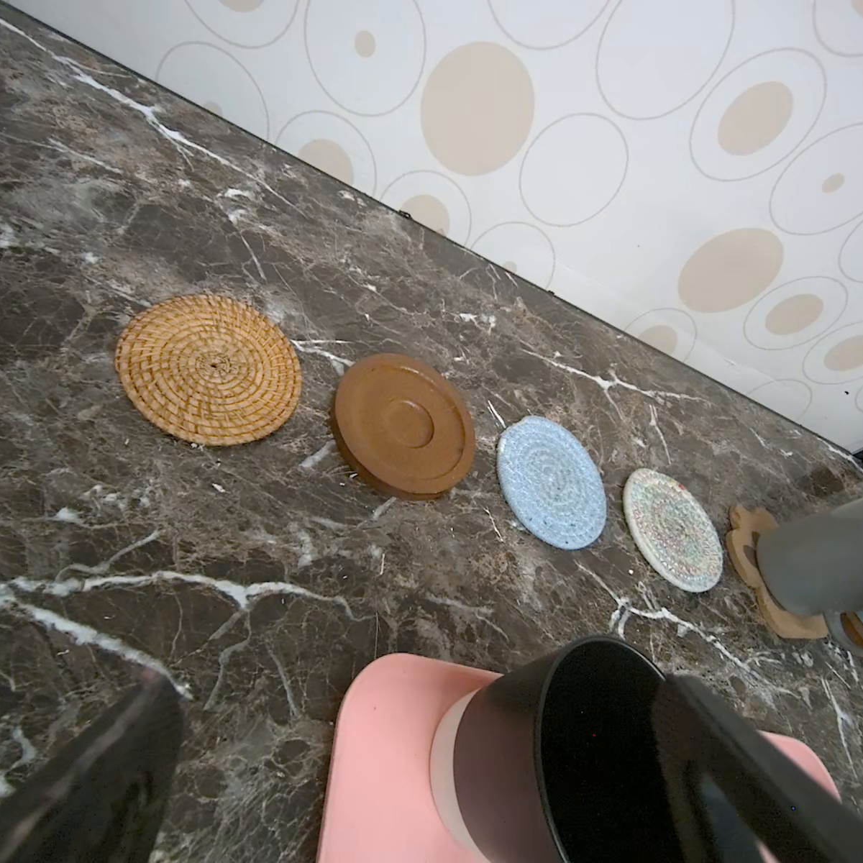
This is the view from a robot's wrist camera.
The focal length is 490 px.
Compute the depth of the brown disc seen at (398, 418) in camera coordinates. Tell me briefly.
Roughly 347 millimeters from the viewpoint.
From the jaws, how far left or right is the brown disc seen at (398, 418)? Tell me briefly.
Should be 11 millimeters to the left.
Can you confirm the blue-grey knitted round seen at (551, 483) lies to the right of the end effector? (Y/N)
Y
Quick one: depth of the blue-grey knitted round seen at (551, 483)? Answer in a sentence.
It's 385 millimeters away.
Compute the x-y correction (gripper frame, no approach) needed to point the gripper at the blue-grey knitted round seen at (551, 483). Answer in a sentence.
You'd move 109 millimeters to the right and 119 millimeters down.
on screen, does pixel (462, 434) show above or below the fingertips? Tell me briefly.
Pixel (462, 434) appears above the fingertips in the picture.
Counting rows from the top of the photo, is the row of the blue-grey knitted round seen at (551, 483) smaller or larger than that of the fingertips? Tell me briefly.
The row number is smaller for the blue-grey knitted round seen at (551, 483).
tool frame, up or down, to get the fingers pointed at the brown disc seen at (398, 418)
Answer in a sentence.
To aim directly at the brown disc seen at (398, 418), the end effector must shift, in its own frame, down.
